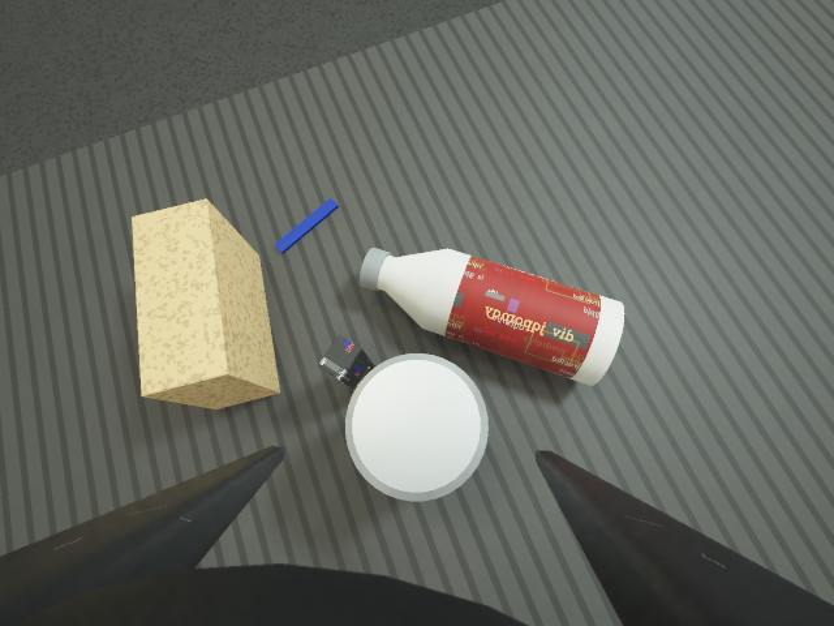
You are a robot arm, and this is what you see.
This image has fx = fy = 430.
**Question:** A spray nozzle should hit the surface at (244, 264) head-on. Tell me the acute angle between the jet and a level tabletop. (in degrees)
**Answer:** Approx. 0 deg.

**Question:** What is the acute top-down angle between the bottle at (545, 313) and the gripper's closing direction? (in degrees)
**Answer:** Approx. 19 deg.

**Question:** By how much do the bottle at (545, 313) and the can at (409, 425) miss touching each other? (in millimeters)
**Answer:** Approx. 33 mm.

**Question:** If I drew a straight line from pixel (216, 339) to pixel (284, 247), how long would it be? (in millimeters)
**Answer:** Approx. 130 mm.

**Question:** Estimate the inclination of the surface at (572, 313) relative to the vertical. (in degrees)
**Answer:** Approx. 86 deg.

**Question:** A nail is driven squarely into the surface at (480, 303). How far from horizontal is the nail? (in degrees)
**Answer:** Approx. 70 deg.

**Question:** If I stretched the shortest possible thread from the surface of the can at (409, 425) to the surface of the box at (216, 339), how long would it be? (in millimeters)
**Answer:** Approx. 78 mm.

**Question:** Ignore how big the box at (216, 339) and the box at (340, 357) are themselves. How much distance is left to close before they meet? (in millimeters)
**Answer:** Approx. 50 mm.

